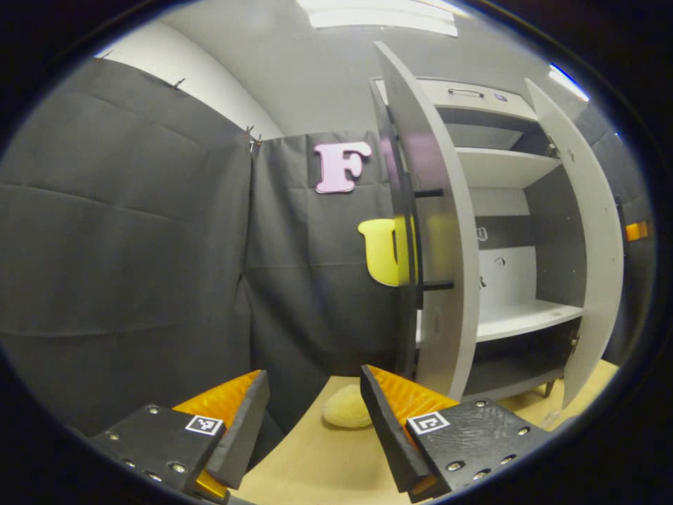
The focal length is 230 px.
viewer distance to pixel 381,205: 91 cm
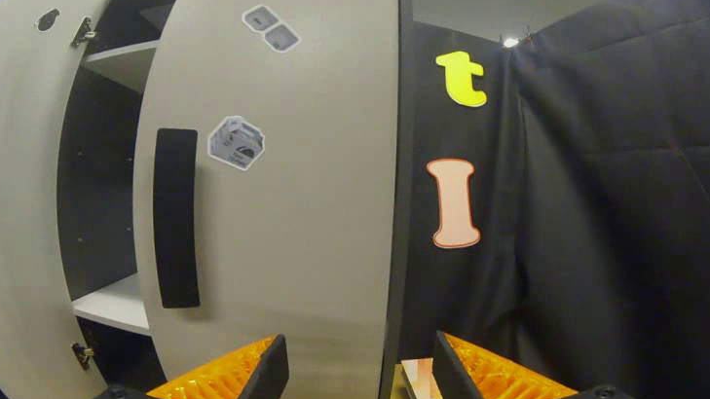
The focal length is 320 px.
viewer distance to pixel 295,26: 26 cm
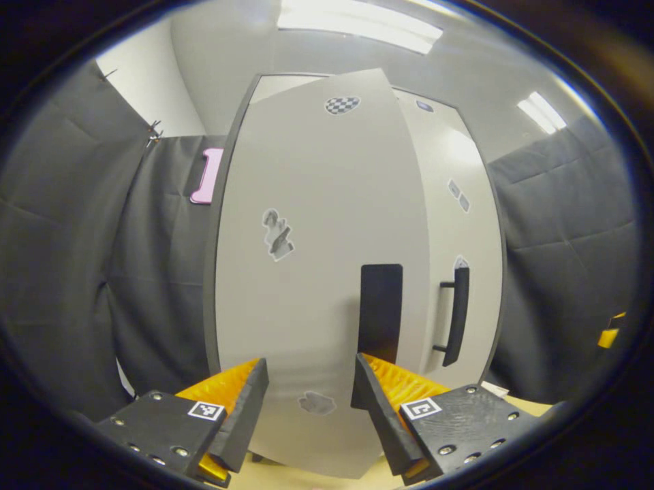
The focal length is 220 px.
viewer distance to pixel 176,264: 33 cm
